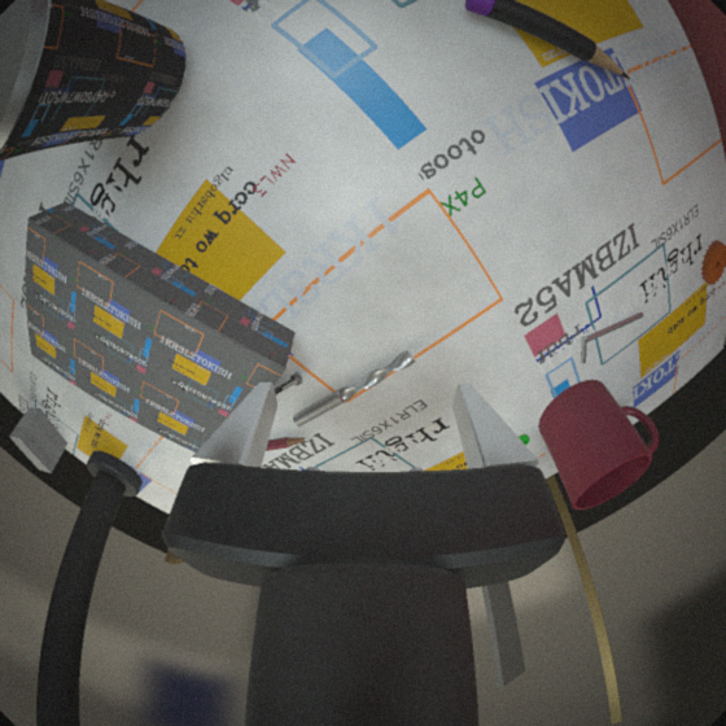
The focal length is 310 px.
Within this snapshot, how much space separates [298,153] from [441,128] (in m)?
0.077

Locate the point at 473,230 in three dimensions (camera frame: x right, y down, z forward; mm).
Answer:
(66, -79, 166)

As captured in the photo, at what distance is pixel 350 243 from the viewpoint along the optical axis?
172 mm

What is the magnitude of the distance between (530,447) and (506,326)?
177 mm

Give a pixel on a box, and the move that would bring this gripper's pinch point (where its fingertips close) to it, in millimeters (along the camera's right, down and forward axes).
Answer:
(143, 328), offset (-133, -36, 4)

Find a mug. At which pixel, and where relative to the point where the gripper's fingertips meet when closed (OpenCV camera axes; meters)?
(595, 442), offset (0.190, 0.050, 0.051)

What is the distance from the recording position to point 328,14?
8.7cm

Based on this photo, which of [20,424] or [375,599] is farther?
[20,424]

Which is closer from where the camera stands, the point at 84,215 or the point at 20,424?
the point at 84,215

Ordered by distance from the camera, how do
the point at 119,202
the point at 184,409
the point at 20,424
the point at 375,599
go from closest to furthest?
the point at 375,599, the point at 119,202, the point at 184,409, the point at 20,424

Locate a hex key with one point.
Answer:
(604, 332)

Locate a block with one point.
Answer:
(39, 440)

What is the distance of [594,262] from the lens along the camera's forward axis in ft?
0.573

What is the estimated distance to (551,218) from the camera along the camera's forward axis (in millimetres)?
158

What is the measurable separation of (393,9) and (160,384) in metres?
0.267

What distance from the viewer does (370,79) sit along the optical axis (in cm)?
11.3

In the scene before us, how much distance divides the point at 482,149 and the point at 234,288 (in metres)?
0.172

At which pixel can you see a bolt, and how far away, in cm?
(293, 380), 22.3 cm

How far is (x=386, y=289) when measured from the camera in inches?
7.51

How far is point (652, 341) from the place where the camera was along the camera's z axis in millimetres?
219

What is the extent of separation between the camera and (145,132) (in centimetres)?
11.6

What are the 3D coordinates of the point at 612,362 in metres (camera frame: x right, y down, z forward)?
(0.240, -0.001, 0.233)
